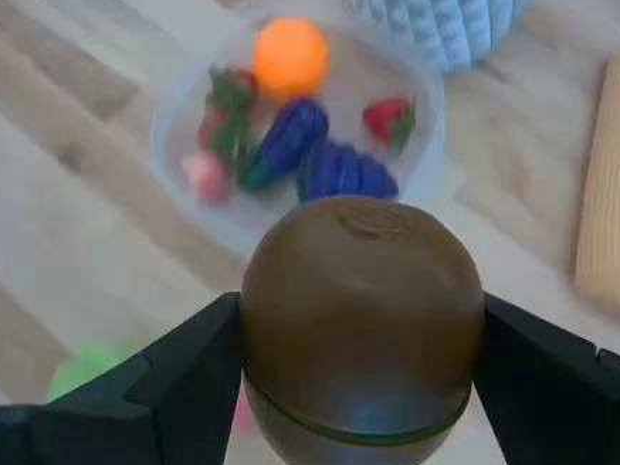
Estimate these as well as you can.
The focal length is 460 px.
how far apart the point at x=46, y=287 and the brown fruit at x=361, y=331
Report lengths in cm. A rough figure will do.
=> ~30 centimeters.
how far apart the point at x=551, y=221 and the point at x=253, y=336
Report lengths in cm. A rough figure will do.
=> ~29 centimeters.
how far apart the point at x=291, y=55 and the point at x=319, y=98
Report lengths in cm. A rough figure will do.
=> ~5 centimeters.
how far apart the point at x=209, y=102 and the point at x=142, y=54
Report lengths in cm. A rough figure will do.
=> ~10 centimeters.
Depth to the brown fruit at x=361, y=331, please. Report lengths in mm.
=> ~82 millimeters.
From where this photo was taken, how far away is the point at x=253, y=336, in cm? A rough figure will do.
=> ~9 centimeters.
